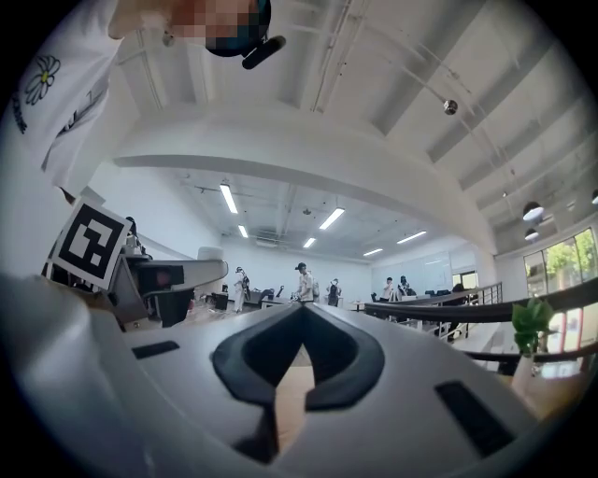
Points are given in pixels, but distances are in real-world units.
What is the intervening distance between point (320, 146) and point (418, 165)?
1.991 metres

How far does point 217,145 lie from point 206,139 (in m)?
0.198

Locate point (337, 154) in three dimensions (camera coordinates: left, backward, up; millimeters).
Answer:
(-414, -1493, 939)

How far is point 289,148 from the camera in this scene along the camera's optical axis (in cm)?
135.4

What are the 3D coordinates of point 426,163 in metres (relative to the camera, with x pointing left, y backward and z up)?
(-2.564, -2.164, 1.468)

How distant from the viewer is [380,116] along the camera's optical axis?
1.726 meters

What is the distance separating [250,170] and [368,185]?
1.274m

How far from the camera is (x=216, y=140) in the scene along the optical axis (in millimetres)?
1210

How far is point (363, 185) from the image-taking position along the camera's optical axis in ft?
4.696

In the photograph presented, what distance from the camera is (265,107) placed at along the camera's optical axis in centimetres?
151.9

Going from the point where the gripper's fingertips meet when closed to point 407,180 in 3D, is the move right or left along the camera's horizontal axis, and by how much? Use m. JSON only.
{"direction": "right", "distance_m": 1.565}

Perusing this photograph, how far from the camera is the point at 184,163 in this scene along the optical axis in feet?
3.878

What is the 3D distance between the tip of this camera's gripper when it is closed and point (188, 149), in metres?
1.833

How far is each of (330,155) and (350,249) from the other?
465.4cm

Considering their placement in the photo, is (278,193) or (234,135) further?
(278,193)

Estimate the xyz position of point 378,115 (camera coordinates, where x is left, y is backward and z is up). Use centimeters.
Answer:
(-124.9, -171.9, 195.4)

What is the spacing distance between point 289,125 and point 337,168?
839mm

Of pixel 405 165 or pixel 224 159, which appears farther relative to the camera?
pixel 405 165

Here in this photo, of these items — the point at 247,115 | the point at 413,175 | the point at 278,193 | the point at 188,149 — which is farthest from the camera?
the point at 278,193

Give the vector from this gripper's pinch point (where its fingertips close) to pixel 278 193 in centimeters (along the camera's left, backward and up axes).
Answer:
(60.0, -345.4, 112.5)

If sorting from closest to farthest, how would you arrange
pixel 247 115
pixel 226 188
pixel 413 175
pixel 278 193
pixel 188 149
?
pixel 188 149 → pixel 247 115 → pixel 413 175 → pixel 226 188 → pixel 278 193

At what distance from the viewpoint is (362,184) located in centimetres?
142.6

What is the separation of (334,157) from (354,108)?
3.895 ft

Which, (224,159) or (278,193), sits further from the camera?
(278,193)

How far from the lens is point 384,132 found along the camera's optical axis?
6.143 feet

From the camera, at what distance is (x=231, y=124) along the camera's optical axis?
4.333 ft
